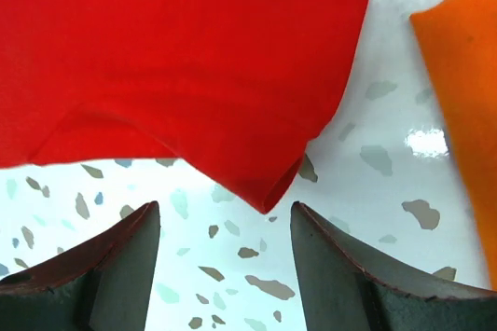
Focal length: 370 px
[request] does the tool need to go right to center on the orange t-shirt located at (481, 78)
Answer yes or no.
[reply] yes
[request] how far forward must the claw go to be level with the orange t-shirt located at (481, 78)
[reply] 2.6 cm
